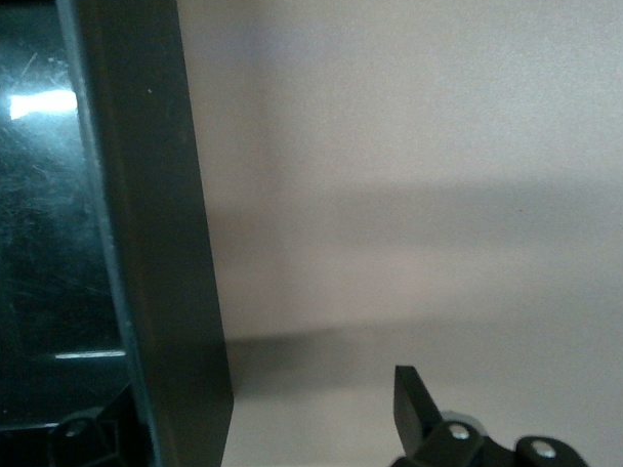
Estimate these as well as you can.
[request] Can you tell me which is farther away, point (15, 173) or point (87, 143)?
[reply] Point (15, 173)
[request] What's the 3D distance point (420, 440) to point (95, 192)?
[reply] 11.1 centimeters
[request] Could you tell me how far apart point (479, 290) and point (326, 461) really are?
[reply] 12.4 centimeters
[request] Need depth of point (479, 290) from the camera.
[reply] 19.5 centimeters
